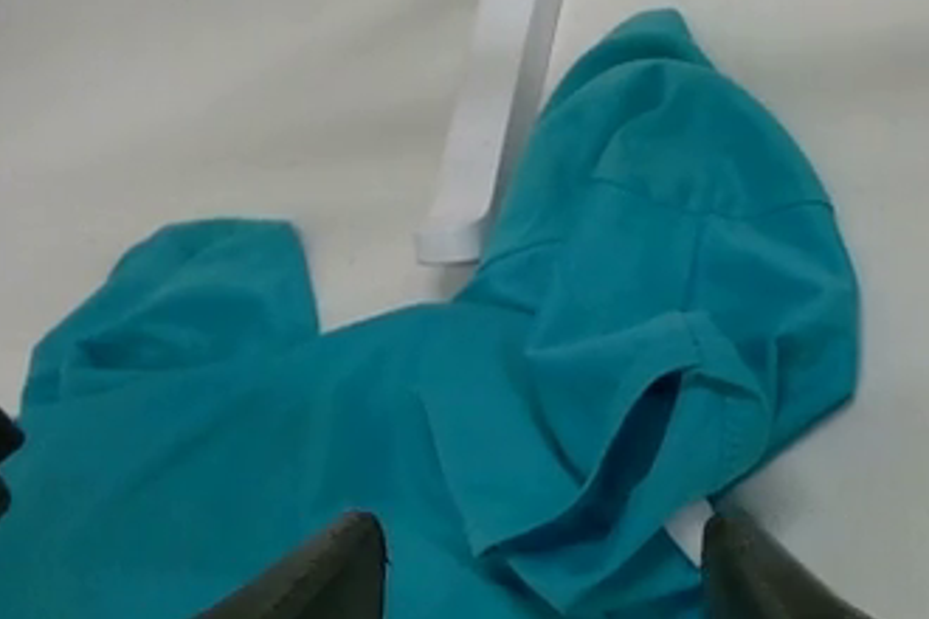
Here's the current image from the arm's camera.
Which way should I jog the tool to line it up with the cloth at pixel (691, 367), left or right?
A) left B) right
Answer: B
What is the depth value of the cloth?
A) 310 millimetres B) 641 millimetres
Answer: A
